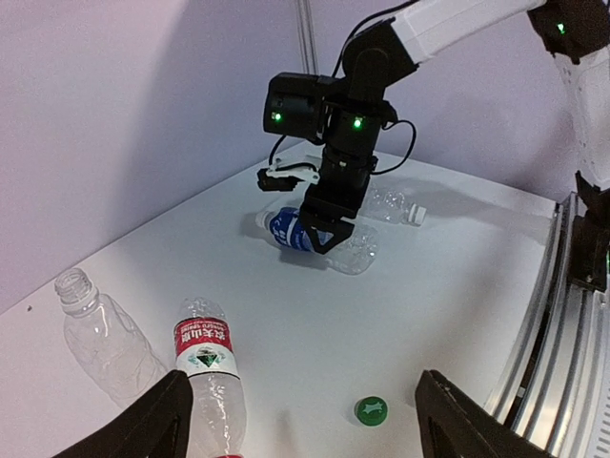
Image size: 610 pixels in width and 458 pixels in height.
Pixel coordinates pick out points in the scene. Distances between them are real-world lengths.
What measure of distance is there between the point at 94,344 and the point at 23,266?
1.597 ft

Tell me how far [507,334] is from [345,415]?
0.720 ft

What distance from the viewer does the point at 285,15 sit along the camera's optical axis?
753mm

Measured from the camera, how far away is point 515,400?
0.260 meters

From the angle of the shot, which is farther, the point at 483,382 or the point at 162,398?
the point at 483,382

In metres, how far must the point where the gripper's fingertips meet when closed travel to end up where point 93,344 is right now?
0.193

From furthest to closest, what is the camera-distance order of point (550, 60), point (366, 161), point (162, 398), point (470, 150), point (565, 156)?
1. point (470, 150)
2. point (565, 156)
3. point (550, 60)
4. point (366, 161)
5. point (162, 398)

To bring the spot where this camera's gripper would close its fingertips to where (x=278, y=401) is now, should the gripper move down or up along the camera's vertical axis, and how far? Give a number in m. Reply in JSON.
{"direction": "down", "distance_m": 0.136}

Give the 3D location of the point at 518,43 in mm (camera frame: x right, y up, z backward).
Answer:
(432, 362, -482)

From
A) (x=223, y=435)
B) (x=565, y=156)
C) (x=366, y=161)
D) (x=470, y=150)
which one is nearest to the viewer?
(x=223, y=435)

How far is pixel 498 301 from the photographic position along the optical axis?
14.60 inches

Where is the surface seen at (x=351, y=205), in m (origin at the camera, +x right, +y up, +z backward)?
(0.056, 0.021, -0.373)

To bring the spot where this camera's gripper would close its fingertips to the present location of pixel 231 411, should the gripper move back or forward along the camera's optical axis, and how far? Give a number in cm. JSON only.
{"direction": "forward", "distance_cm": 17.6}

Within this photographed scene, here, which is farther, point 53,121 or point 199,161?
point 199,161

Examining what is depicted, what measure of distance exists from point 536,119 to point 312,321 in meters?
0.602

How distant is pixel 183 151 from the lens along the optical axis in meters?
0.686

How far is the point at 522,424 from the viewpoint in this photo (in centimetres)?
23.2

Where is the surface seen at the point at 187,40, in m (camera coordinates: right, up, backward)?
(-0.250, 0.397, -0.596)

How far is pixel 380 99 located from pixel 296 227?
9.72 inches

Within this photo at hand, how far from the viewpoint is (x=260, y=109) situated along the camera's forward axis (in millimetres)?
805

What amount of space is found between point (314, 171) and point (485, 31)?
0.506 metres

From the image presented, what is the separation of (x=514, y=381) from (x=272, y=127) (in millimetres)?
388

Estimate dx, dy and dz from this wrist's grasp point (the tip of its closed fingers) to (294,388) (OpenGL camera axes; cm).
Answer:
(-1.0, -12.5, -22.8)

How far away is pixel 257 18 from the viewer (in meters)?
0.697

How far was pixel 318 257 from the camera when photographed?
499 millimetres

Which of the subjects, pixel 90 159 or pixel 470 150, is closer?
pixel 90 159

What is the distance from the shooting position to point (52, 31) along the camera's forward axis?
38.9 cm
